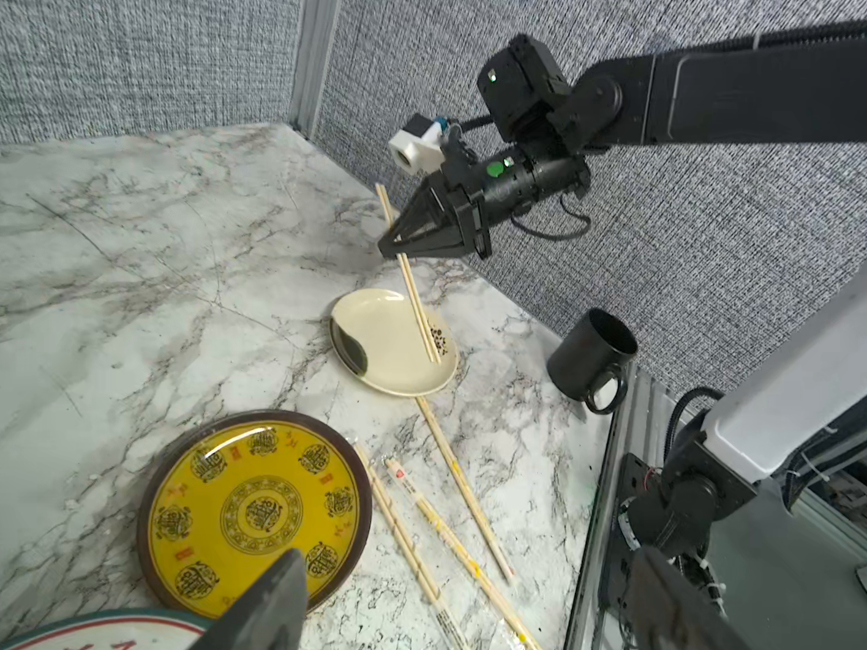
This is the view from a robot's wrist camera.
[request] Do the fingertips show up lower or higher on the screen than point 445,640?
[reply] Higher.
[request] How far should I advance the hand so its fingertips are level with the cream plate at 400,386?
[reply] Approx. 29.9 cm.
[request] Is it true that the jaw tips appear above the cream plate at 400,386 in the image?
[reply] No.
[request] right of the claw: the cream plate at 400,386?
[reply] no
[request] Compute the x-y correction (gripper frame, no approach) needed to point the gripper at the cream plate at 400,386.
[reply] Left: 6.4 cm, down: 15.2 cm.
